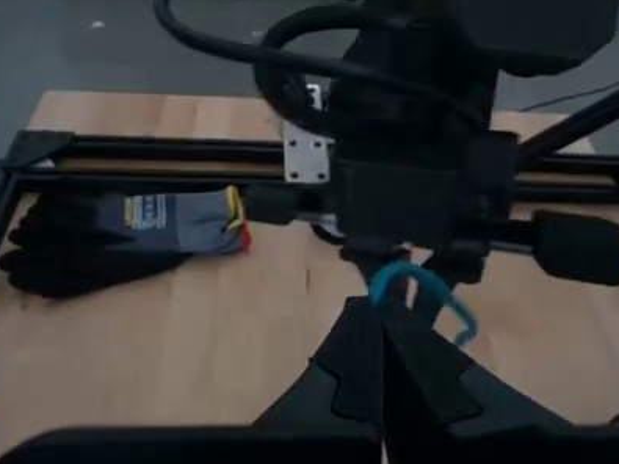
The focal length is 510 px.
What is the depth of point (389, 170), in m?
0.190
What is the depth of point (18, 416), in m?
0.391
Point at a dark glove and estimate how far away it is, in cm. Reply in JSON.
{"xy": [99, 240], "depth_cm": 48.6}
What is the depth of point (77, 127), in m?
0.613
